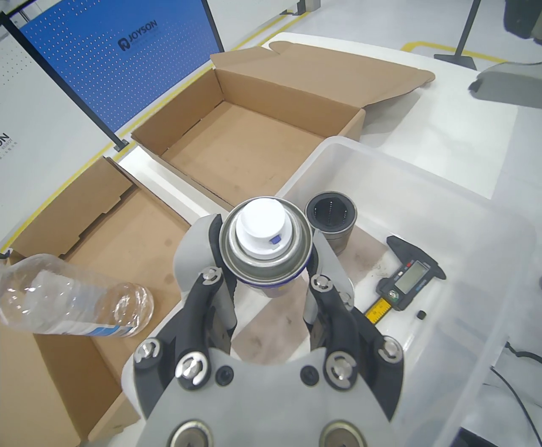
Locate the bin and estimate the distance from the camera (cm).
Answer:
(423,186), 18.0 cm

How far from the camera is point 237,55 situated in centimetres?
42.8

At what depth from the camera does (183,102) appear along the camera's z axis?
380mm

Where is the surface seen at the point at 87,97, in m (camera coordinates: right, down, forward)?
(-1.493, -1.124, 1.553)

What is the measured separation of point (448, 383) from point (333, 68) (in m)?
0.519

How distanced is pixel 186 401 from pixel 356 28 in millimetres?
3075

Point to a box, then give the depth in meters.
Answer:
(127,220), 0.341 meters

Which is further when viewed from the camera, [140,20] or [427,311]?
[140,20]

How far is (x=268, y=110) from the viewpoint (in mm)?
378

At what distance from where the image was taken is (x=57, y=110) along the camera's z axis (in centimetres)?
145.4

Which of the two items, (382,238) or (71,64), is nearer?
(382,238)

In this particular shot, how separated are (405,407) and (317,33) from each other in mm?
3036

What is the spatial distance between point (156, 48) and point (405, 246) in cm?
253.4

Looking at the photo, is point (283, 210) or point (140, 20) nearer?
point (283, 210)

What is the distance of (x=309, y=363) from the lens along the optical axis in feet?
0.202

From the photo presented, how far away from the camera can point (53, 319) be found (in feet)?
0.504

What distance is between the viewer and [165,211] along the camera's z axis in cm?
33.4

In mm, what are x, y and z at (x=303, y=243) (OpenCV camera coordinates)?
(18, 5, 98)

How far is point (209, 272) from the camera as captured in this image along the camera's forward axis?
91mm
